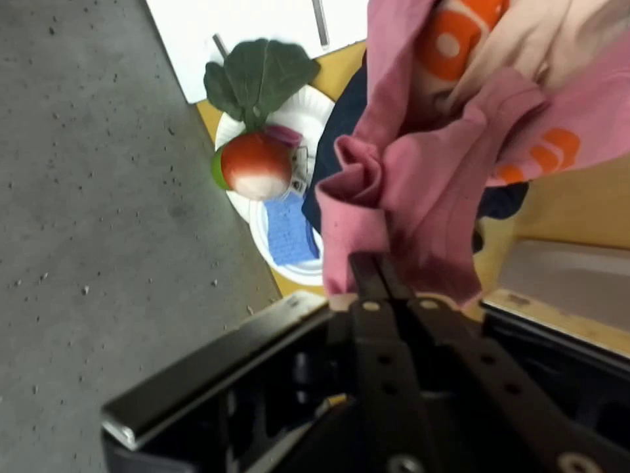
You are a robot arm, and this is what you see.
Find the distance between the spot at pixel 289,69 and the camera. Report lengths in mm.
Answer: 565mm
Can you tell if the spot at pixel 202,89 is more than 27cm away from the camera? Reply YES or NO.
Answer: YES
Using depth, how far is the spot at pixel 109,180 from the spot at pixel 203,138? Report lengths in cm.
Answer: 18.5cm
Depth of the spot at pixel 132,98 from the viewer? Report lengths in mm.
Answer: 586mm
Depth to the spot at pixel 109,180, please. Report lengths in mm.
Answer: 539mm
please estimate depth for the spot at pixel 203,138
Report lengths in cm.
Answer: 68.9cm
